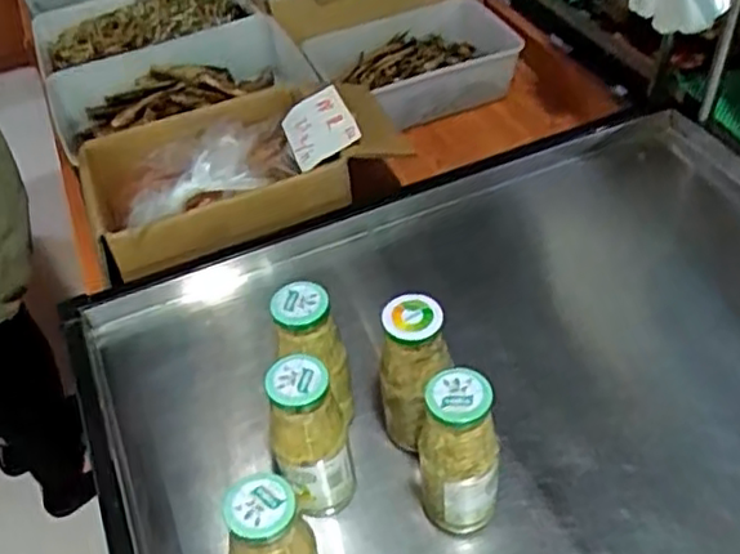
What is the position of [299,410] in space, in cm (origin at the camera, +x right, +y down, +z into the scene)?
(-5.4, 10.3, 60.5)

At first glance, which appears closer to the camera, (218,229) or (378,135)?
(218,229)

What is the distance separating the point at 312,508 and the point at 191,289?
322mm

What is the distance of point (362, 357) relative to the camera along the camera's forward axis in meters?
0.84

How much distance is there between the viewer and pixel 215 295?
909 millimetres

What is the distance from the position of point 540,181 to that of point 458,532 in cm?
47.9

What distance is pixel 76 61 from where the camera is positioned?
1.24 meters

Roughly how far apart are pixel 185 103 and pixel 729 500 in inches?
34.86

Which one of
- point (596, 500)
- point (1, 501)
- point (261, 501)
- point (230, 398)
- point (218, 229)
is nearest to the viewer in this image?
point (261, 501)

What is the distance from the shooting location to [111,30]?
1.24m

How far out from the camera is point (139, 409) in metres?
0.80

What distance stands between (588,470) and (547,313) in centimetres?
20.3

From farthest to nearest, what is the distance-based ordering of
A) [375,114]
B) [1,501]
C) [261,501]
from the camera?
[1,501] → [375,114] → [261,501]

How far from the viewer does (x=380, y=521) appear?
715 millimetres

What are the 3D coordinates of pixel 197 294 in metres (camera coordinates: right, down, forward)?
(-0.198, 0.020, 0.905)

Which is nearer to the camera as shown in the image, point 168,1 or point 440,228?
point 440,228

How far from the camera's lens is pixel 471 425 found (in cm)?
58.2

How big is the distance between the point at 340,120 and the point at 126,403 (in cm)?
43.1

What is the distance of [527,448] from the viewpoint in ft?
2.38

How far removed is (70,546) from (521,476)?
1.25 metres

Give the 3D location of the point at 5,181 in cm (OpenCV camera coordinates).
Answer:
(-52.4, -13.8, 113.2)

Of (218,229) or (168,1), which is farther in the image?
(168,1)

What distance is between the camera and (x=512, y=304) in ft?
2.84
